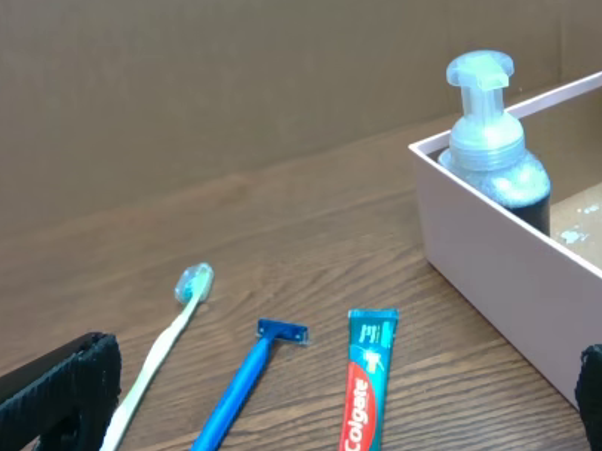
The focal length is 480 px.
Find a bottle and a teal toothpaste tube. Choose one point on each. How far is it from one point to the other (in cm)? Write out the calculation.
Bottle: pixel (488, 159), depth ≈ 26.9 cm
Teal toothpaste tube: pixel (372, 324), depth ≈ 33.1 cm
Gap across the image ≈ 12.5 cm
Depth gap = 33.1 − 26.9 = 6.2 cm
Straight-line distance = √(gap across the image² + depth gap²) = √(12.5² + 6.2²) = 14.0 cm
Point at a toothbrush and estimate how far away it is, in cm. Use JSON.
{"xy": [192, 288], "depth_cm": 40.9}
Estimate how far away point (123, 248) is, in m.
0.515
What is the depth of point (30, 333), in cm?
42.4
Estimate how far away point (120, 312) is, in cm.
42.0
